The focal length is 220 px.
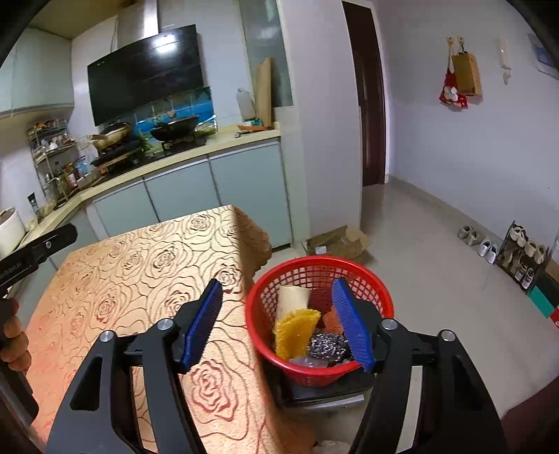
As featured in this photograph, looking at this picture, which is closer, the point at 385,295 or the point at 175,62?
the point at 385,295

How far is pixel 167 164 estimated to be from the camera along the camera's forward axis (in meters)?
0.94

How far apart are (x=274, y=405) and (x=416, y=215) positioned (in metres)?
1.85

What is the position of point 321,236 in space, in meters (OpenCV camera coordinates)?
(0.232, 0.038, 1.114)

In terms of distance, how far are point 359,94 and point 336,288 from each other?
2.14 meters

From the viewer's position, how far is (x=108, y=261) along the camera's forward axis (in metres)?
0.42

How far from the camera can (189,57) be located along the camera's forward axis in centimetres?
99.6

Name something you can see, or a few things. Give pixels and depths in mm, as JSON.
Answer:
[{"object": "beige tiled floor", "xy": [430, 251], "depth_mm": 1189}, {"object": "dark door", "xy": [370, 115], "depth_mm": 1765}]

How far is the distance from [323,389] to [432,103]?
205.1 centimetres

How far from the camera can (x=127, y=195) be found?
0.93 m

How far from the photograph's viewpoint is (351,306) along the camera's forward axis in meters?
0.09

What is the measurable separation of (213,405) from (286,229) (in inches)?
48.10

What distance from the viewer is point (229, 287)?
1.056 feet

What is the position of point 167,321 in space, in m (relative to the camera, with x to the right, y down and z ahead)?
(-0.045, 0.037, 0.073)

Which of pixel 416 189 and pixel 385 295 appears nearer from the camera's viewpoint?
pixel 385 295

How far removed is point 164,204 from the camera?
40.36 inches

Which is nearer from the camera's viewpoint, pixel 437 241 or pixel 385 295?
pixel 385 295

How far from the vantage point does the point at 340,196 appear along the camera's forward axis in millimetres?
1033
